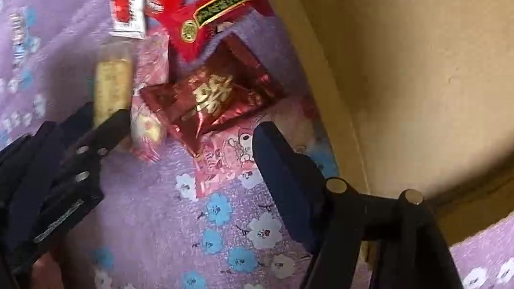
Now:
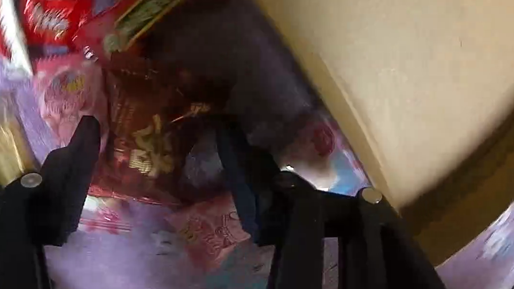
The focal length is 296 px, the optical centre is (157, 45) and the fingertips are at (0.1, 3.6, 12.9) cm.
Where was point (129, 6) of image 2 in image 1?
[207, 2]
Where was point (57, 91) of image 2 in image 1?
[150, 50]
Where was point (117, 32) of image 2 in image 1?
[195, 18]
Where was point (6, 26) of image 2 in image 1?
out of view
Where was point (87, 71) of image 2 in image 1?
[167, 41]
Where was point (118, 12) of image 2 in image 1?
[198, 5]
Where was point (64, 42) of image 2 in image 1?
[158, 18]
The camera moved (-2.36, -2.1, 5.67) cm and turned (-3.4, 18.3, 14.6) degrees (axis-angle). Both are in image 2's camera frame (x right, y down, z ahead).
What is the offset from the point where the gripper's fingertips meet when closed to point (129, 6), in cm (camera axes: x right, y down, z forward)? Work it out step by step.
Same point in image 1: (207, 2)
Lens distortion: small
Corrected for the turn = (207, 2) rotated by (3.4, -18.3, -14.6) degrees = (98, -16)
Shift in x = 98 − 129 = -31 px
Pixels from centre = 98 − 157 = -59 px
Depth = (focal length × move right − pixels from centre × move ahead) ÷ shift = (296 × (-2.36) − (-59) × 5.67) ÷ (-31) = (-698.56 − (-334.53)) ÷ (-31) = -364.03 ÷ (-31) = 11.7 cm
Right of the camera = (x − centre x) × depth ÷ focal length = (129 − 157) × 11.7 ÷ 296 = -1.1 cm
Down from the camera = (y − centre y) × depth ÷ focal length = (6 − 45) × 11.7 ÷ 296 = -1.5 cm
Offset = (right, down, depth) − fingertips = (-1.1, -1.5, 11.7) − (0.1, 3.6, 12.9) = (-1.2, -5.1, -1.2) cm
If I closed now, would that point be between the fingertips? no
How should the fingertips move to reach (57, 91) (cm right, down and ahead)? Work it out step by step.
Same point in image 1: (150, 50)
Lens distortion: small
Corrected for the turn = (150, 50) rotated by (3.4, -18.3, -14.6) degrees = (52, 47)
Shift in y = 47 − 91 = -44 px
Pixels from centre = 47 − 45 = 2 px
Depth = (focal length × move down − pixels from centre × move ahead) ÷ shift = (296 × (-2.1) − 2 × 5.67) ÷ (-44) = (-621.6 − 11.34) ÷ (-44) = -632.94 ÷ (-44) = 14.4 cm
Right of the camera ≈ -5.1 cm
Down from the camera ≈ 2.4 cm
Offset = (right, down, depth) − fingertips = (-5.1, 2.4, 14.4) − (0.1, 3.6, 12.9) = (-5.2, -1.2, 1.5) cm
If I closed now, would that point be between the fingertips? no
